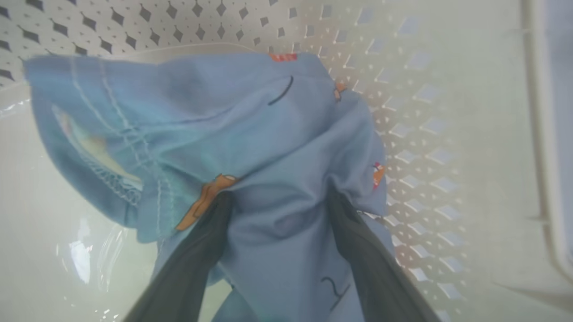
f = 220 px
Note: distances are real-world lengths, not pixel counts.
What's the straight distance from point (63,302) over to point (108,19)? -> About 20.4 centimeters apart.
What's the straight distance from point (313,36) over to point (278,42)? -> About 2.6 centimeters apart.
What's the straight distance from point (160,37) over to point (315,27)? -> About 9.3 centimeters apart.
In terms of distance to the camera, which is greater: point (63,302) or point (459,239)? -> That would be point (63,302).
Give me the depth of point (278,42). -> I'd estimate 12.9 centimeters.
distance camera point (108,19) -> Its depth is about 10.3 centimeters.
